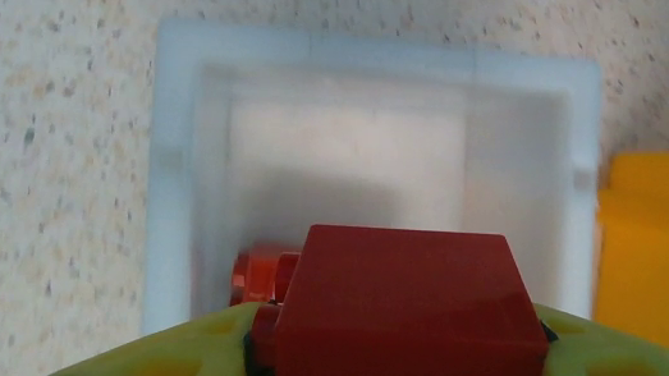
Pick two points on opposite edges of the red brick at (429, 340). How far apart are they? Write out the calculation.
Actual span ≈ 4.4 cm
Edges: (248, 340), (549, 340)
Span in pixels = 549 - 248 = 301 px
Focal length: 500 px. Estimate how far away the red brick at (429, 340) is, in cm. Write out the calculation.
Depth = focal length * actual span / span in pixels = 500 * 4.4 / 301 = 7.3 cm
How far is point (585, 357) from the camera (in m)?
0.068
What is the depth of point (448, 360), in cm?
6.9
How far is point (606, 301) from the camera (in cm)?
22.1
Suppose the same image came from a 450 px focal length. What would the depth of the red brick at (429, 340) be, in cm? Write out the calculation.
Depth = focal length * actual span / span in pixels = 450 * 4.4 / 301 = 6.6 cm
